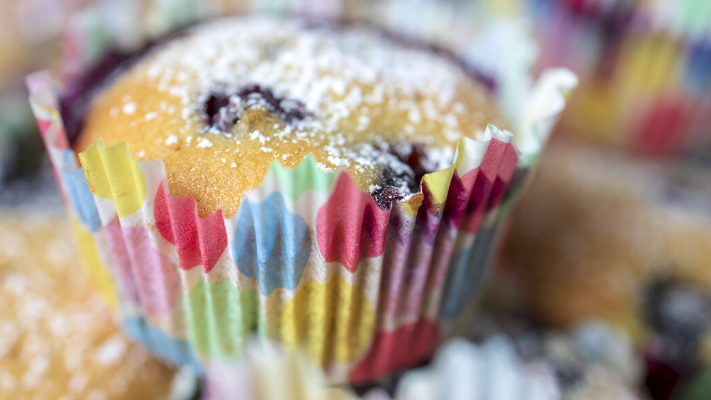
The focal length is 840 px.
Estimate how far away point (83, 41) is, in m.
0.13
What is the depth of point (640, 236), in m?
0.15
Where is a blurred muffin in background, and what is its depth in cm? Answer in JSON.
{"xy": [649, 263], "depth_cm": 14.7}
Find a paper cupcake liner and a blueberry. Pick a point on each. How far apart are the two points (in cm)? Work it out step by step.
Paper cupcake liner: pixel (295, 245), depth ≈ 9.9 cm
Blueberry: pixel (246, 99), depth ≈ 10.9 cm
Difference across the image ≈ 2.0 cm
Depth difference = 10.9 - 9.9 = 1.0 cm
Distance = sqrt(difference across the image^2 + depth difference^2) = sqrt(2.0^2 + 1.0^2) = 2.2 cm
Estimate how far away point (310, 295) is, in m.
0.11
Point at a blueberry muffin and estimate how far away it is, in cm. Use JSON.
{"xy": [286, 109], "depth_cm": 10.9}
